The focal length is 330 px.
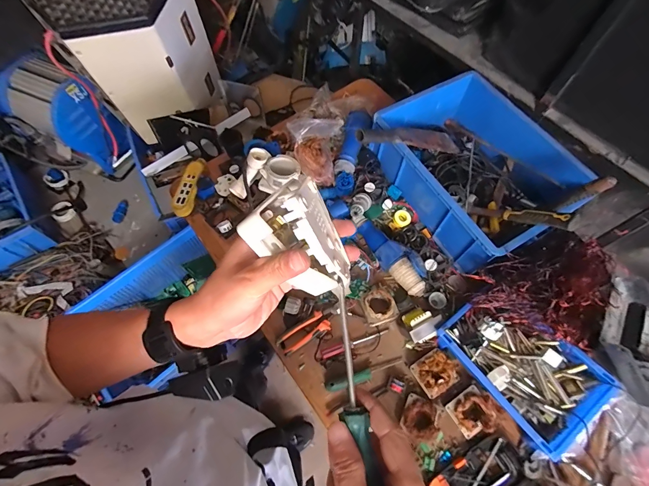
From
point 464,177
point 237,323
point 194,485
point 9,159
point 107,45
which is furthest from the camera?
point 9,159

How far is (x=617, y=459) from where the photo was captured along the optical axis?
69.1 centimetres

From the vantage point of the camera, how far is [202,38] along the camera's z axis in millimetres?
1305

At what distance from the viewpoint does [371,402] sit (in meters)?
0.24

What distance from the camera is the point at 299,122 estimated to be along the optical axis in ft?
2.75

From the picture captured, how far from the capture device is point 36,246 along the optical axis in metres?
1.54

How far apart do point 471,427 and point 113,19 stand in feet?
4.83

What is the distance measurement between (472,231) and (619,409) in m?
0.50

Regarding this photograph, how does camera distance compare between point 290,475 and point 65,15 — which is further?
point 65,15

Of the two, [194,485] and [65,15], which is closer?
[194,485]

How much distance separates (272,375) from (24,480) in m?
1.31

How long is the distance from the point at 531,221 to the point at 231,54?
1648mm

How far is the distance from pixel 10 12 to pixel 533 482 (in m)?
2.00

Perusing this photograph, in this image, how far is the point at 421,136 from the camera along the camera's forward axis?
886 mm

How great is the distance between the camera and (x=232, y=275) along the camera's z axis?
256 mm

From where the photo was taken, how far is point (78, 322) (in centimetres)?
32.2

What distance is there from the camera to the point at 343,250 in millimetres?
294

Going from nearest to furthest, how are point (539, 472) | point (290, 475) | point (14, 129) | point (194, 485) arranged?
1. point (194, 485)
2. point (290, 475)
3. point (539, 472)
4. point (14, 129)

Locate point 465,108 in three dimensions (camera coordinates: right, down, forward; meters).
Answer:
(0.452, -0.432, 1.048)

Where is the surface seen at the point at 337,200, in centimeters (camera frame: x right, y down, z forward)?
(3.7, -12.4, 94.5)

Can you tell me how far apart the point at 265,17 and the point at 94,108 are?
115.2 cm

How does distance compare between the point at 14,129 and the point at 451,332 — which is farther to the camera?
the point at 14,129

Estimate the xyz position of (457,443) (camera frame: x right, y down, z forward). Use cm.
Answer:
(29.3, 44.1, 72.0)
